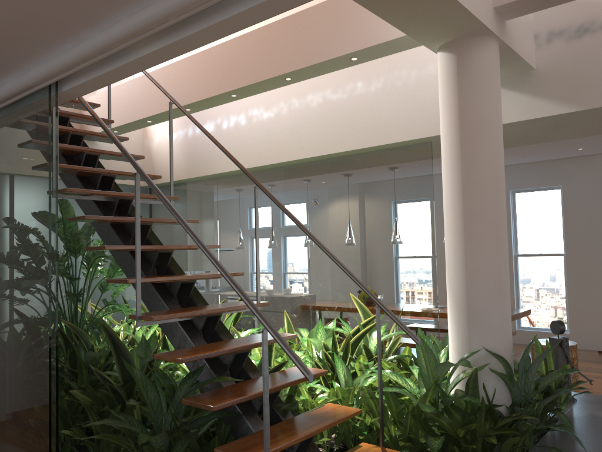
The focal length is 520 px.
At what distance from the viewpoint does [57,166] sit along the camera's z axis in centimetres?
253

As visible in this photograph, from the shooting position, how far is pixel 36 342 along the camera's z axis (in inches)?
99.5

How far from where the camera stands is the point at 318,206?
4.57 metres

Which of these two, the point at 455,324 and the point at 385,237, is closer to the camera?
the point at 455,324

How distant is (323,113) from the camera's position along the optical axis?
438 cm

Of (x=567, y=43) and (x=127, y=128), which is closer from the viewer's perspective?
(x=567, y=43)

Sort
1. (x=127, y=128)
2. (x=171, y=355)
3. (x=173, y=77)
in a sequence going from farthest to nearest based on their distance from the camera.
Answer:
(x=127, y=128), (x=173, y=77), (x=171, y=355)

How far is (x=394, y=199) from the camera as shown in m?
4.09

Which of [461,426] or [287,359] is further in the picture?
[287,359]

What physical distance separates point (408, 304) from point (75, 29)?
2.94m

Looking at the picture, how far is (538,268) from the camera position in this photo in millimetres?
7809

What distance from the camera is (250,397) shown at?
224cm

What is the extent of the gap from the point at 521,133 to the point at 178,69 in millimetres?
2780

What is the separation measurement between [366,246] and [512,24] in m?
1.95

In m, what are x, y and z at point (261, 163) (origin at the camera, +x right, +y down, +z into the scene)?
(-0.37, -0.58, 4.82)

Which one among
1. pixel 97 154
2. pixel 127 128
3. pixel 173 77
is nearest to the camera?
pixel 97 154

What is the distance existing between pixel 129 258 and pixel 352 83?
7.53 ft

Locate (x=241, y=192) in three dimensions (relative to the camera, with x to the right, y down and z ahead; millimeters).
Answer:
(-588, -336, 5186)

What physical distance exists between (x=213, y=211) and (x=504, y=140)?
2.92 metres

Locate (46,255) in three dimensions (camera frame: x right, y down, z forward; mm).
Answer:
(-1213, 139, 2482)

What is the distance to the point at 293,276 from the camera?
15.5 ft

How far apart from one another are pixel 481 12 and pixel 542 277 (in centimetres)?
612

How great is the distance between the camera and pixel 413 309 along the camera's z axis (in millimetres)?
3968
